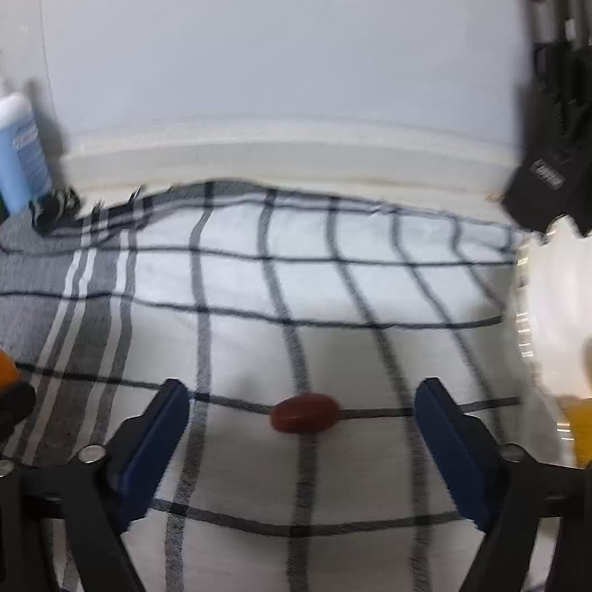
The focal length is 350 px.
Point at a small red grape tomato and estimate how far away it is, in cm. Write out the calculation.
Position in the image: (304, 412)
Endpoints: (269, 415), (341, 412)
Size in the image = √((341 − 269)² + (415 − 412)²) = 72 px
Real size ≈ 3.5 cm
Distance from the camera = focal length × real size / size in the image = 350 × 3.5 / 72 = 17.0 cm
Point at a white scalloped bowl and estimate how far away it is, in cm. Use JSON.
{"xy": [577, 283], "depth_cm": 21.1}
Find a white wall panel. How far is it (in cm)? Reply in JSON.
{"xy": [285, 69], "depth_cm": 27.7}
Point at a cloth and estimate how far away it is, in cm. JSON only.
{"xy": [296, 267], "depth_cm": 24.7}
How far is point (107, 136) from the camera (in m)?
0.30
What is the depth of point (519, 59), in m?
0.26
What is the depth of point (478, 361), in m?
0.20
